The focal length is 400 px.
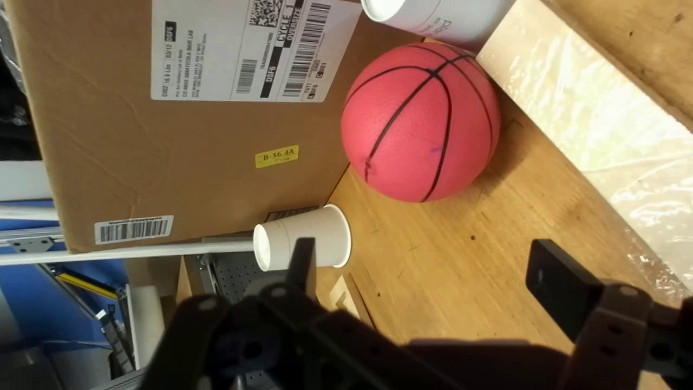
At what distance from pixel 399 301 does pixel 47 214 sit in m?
1.12

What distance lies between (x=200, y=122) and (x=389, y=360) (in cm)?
31.6

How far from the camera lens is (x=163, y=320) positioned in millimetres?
1403

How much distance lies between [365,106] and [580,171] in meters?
0.14

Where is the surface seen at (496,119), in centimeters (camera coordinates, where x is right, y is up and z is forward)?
(10.2, 5.3, 27.5)

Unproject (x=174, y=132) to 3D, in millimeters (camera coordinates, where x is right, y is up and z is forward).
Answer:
(-152, 56, 347)

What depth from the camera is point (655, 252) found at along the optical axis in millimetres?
214

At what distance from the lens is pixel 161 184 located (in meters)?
0.40

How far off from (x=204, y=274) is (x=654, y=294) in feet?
3.75

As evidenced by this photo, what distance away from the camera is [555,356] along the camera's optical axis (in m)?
0.09

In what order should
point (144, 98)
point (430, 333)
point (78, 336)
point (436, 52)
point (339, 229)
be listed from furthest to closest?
point (78, 336) > point (339, 229) > point (430, 333) > point (144, 98) > point (436, 52)

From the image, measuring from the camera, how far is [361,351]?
0.08 metres

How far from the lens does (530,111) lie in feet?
0.85

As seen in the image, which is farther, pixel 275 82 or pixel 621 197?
pixel 275 82

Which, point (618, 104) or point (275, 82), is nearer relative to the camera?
point (618, 104)

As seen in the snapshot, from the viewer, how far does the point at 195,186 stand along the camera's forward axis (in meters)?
0.42

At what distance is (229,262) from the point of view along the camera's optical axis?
48.96 inches
